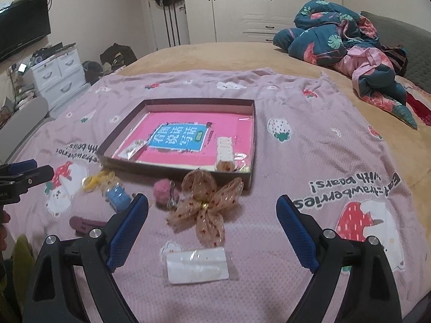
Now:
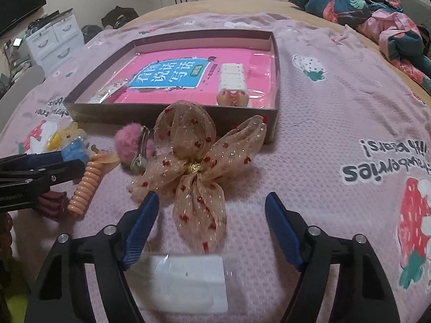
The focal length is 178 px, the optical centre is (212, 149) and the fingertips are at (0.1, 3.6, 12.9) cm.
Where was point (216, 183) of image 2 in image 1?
[218, 213]
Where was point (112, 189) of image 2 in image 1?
[153, 220]
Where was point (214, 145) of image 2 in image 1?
[216, 194]
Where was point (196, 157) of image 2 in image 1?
[206, 200]
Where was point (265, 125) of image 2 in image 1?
[242, 183]
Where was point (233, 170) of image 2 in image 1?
[227, 207]
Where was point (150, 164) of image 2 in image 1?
[179, 204]
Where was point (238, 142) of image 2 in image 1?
[229, 192]
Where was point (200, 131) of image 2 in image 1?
[208, 186]
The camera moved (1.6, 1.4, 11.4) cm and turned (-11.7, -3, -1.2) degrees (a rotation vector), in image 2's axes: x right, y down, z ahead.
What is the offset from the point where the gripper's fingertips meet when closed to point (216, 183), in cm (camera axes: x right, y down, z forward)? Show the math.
In image 1: (218, 213)
Lens distortion: small
Without the rotation = (218, 213) rotated by (11.7, 3, 1.2) degrees = (226, 175)
Disparity in x = 226 - 216 = 10 px
Pixels from centre = 226 - 212 = 14 px
Depth = (focal length * move right - pixels from centre * move ahead) / disparity = (178 * 1.6 - 14 * 11.4) / 10 = (284.8 - 159.6) / 10 = 125.2 / 10 = 12.5 cm
Right of the camera = (x - centre x) * depth / focal length = (216 - 212) * 12.5 / 178 = 0.3 cm
Down from the camera = (y - centre y) * depth / focal length = (183 - 149) * 12.5 / 178 = 2.4 cm
Offset = (right, down, depth) - fingertips = (0.3, 2.4, 12.5) - (0.1, 3.6, 12.9) = (0.2, -1.2, -0.4) cm
Between the fingers? maybe
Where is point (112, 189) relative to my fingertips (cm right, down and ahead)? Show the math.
In image 1: (153, 220)
Lens distortion: too large to triangulate
Depth by eye ≈ 14.3 cm
Right of the camera ≈ -9.3 cm
Down from the camera ≈ 3.7 cm
Offset = (right, down, depth) - fingertips = (-9.3, 3.7, 14.3) - (0.1, 3.6, 12.9) = (-9.4, 0.1, 1.4) cm
Between the fingers? no
